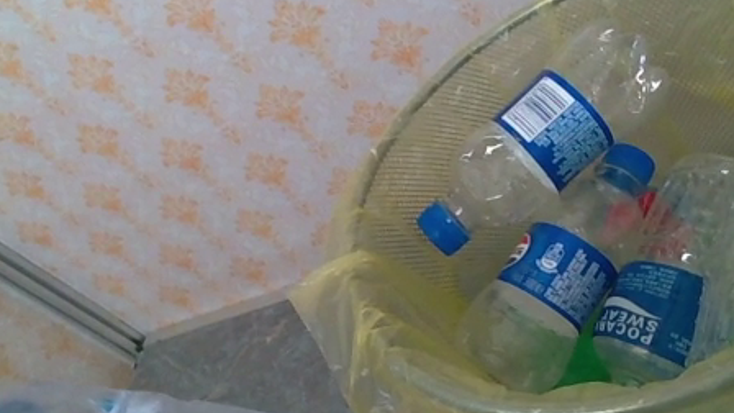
### I need the 3D location of the blue label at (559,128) in the camera's coordinate frame (x right, y forward, z up). What is it in inches?
(3.5, 13.3, 2.0)

